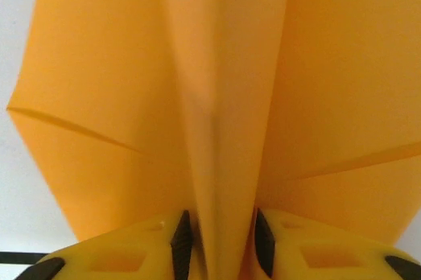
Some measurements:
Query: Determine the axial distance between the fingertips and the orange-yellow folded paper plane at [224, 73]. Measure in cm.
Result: 1.4
